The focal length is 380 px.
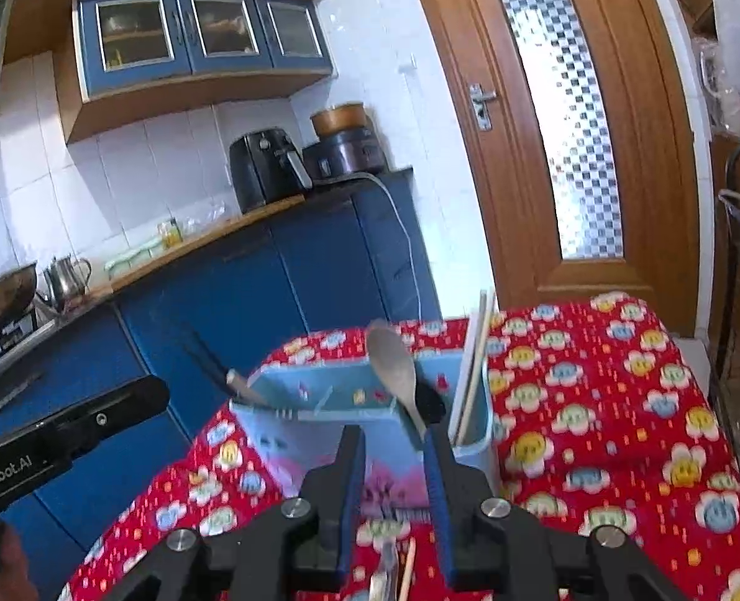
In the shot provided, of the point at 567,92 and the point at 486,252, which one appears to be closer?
the point at 567,92

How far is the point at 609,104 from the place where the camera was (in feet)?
3.268

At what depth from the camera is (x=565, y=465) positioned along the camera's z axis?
9.92 inches

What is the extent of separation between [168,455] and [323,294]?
651mm

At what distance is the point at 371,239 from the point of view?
53.64 inches

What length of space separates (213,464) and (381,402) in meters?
0.242

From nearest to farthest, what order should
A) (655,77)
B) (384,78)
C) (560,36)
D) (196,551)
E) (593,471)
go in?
1. (196,551)
2. (593,471)
3. (655,77)
4. (560,36)
5. (384,78)

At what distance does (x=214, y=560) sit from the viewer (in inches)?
2.42

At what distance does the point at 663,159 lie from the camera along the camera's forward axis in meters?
0.962

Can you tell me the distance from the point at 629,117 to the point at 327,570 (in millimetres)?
1451

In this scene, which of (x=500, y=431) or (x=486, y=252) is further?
(x=486, y=252)

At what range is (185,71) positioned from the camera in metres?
0.945

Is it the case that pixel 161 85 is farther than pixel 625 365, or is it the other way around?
pixel 161 85

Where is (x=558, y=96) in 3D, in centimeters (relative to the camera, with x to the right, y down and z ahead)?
(64.3, -74.3, 109.0)

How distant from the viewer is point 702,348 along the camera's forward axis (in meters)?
1.029

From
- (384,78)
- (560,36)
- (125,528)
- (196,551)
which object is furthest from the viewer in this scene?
(384,78)

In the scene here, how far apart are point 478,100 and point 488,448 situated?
4.474 ft

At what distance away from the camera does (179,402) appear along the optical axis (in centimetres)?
76.7

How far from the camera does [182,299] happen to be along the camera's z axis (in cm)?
79.0

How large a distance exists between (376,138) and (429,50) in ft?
1.430

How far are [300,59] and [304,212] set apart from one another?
0.788 meters

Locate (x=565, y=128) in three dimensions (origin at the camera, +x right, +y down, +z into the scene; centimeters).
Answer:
(67.5, -63.1, 113.0)

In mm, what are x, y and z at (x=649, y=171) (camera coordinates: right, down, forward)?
(954, -484, 1009)
